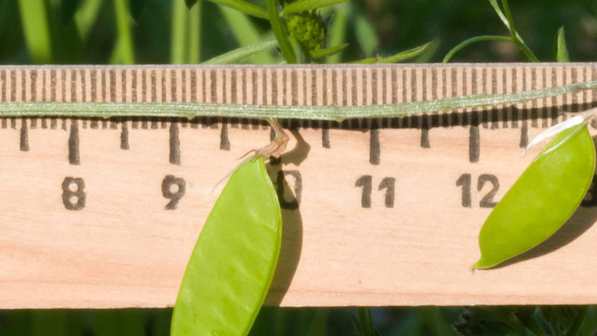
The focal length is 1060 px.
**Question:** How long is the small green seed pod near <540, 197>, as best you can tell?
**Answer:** 0.018 meters end to end.

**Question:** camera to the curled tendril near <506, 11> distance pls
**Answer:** Depth: 0.113 meters.

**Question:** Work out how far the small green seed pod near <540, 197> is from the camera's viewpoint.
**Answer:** About 0.106 meters from the camera.

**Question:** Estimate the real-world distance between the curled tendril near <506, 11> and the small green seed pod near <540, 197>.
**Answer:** Roughly 0.021 meters in a straight line.

